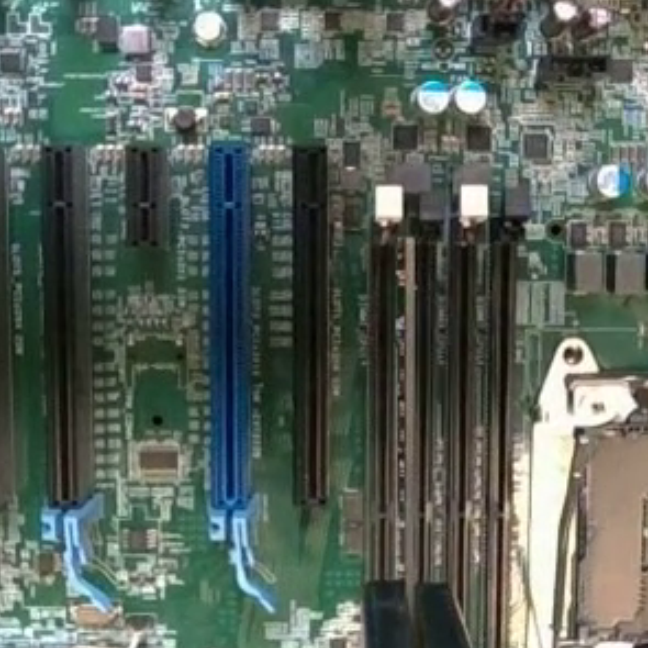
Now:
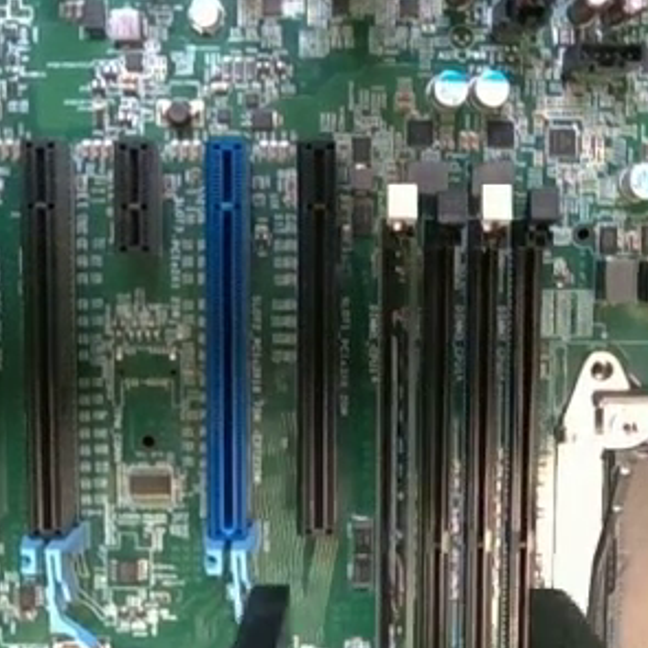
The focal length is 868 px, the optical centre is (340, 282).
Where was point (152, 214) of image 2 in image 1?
[160, 212]
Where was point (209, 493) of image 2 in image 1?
[213, 467]
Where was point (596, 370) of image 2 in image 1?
[568, 355]
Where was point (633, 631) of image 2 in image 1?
[603, 595]
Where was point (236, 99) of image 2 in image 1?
[237, 107]
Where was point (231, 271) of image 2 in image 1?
[233, 264]
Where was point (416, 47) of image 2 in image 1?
[401, 59]
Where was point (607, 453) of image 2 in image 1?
[578, 431]
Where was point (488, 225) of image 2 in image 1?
[467, 222]
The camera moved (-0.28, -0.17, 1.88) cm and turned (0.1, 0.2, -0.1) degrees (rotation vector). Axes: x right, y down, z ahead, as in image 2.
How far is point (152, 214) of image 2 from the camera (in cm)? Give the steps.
In image 1: (160, 212)
Lens distortion: small
Without the rotation = (160, 212) rotated by (-0.1, -0.2, 0.1) degrees = (157, 213)
Parallax in x = 157 - 152 = 5 px, too small to triangulate
Depth ≈ 19.9 cm
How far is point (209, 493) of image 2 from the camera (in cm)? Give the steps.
In image 1: (213, 467)
Lens distortion: small
Without the rotation = (213, 467) rotated by (-0.1, -0.2, 0.1) degrees = (210, 468)
Parallax in y = 468 - 493 = -25 px
Pixels from centre = 468 - 282 = 186 px
Depth = (focal length · move down - pixels from centre · move ahead) / parallax = (868 · (-0.17) - 186 · 1.88) / (-25) = (-147.56 - 349.68) / (-25) = -497.24 / (-25) = 19.9 cm
